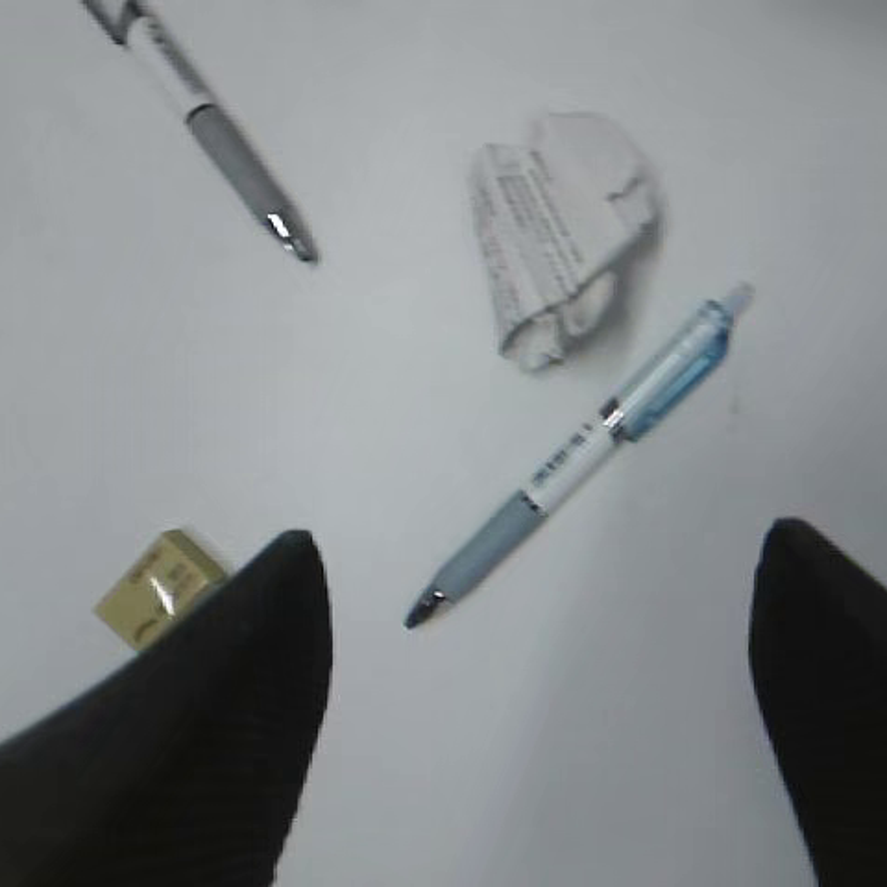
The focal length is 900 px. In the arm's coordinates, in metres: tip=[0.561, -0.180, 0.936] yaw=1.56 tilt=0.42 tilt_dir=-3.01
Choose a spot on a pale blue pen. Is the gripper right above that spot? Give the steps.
Pale blue pen: pixel (693, 352)
Spot straight below the gripper: (566, 489)
Offset right in the image ≈ 0.038 m
Offset up in the image ≈ 0.040 m
Image right, in the arm's axes = (cos(yaw), sin(yaw)) = (cos(1.56), sin(1.56)) = (0.011, 1.000)
Image up, in the arm's axes = (-sin(yaw), cos(yaw)) = (-1.000, 0.011)
Move = offset right × image right + offset up × image up = 0.038 × (0.011, 1.000) + 0.040 × (-1.000, 0.011) = (-0.040, 0.038) m
Target = tip + move = (0.561, -0.180) + (-0.040, 0.038) = (0.521, -0.142) m
Distance to move = √((-0.040)² + 0.038²) = 0.055 m
Lined up (within 0.02 m)? 0.055 ≥ 0.02, so no
